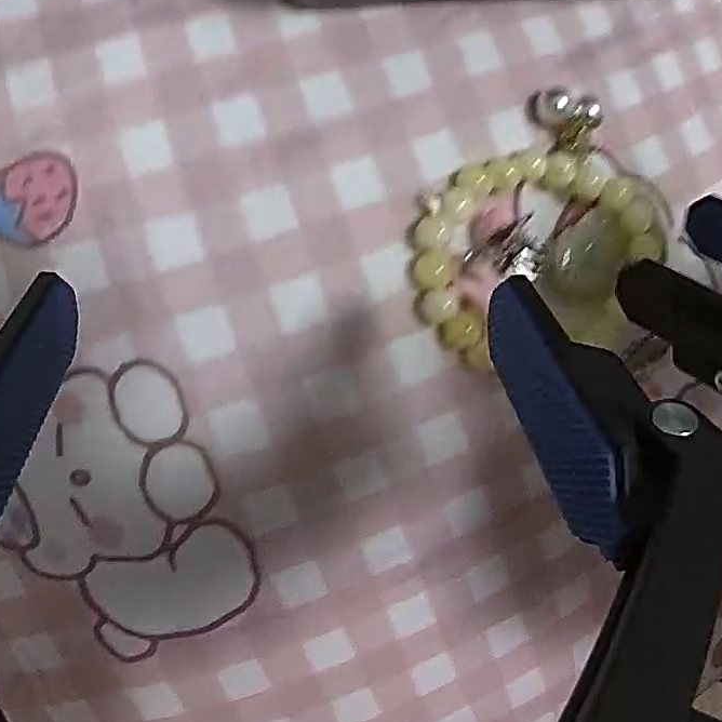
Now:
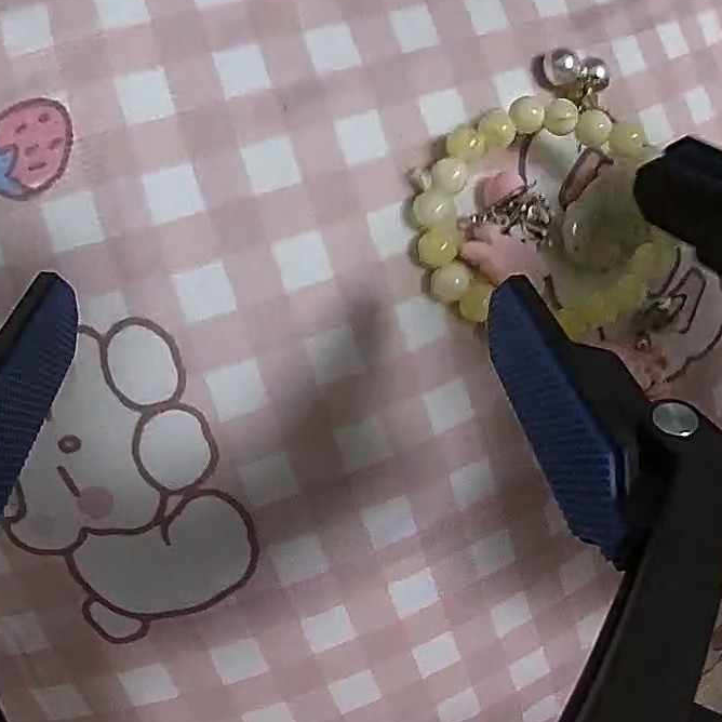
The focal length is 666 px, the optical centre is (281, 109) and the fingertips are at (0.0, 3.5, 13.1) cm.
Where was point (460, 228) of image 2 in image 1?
[453, 262]
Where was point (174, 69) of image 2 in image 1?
[173, 121]
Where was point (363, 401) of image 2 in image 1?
[360, 435]
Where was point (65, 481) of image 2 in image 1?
[76, 511]
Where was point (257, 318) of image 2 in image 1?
[257, 358]
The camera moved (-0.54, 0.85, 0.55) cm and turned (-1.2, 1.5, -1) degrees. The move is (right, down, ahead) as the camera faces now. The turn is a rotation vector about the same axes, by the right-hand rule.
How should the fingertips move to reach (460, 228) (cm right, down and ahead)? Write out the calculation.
Match in image 1: (453, 262)
Lens distortion: small
Corrected for the turn = (453, 262) rotated by (1.2, -1.5, 1) degrees = (431, 249)
Shift in x = 431 − 460 = -29 px
Pixels from centre = 431 − 281 = 150 px
Depth = (focal length × move right − pixels from centre × move ahead) / shift = (666 × (-0.54) − 150 × 0.55) / (-29) = (-359.64 − 82.5) / (-29) = -442.14 / (-29) = 15.2 cm
Right of the camera = (x − centre x) × depth / focal length = (460 − 281) × 15.2 / 666 = 4.1 cm
Down from the camera = (y − centre y) × depth / focal length = (228 − 109) × 15.2 / 666 = 2.7 cm
Offset = (right, down, depth) − fingertips = (4.1, 2.7, 15.2) − (0.0, 3.5, 13.1) = (4.1, -0.8, 2.1) cm
Would closing now pinch that exact spot? no
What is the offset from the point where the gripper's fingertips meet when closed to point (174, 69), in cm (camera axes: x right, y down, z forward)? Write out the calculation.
Match in image 1: (173, 121)
Lens distortion: small
Corrected for the turn = (173, 121) rotated by (1.2, -1.5, 1) degrees = (155, 105)
Shift in y = 105 − 69 = 36 px
Pixels from centre = 105 − 109 = -4 px
Depth = (focal length × move down − pixels from centre × move ahead) / shift = (666 × 0.85 − (-4) × 0.55) / 36 = (566.1 − (-2.2)) / 36 = 568.3 / 36 = 15.8 cm
Right of the camera = (x − centre x) × depth / focal length = (174 − 281) × 15.8 / 666 = -2.5 cm
Down from the camera = (y − centre y) × depth / focal length = (69 − 109) × 15.8 / 666 = -0.9 cm
Offset = (right, down, depth) − fingertips = (-2.5, -0.9, 15.8) − (0.0, 3.5, 13.1) = (-2.5, -4.4, 2.7) cm
Would closing now pinch that exact spot? no
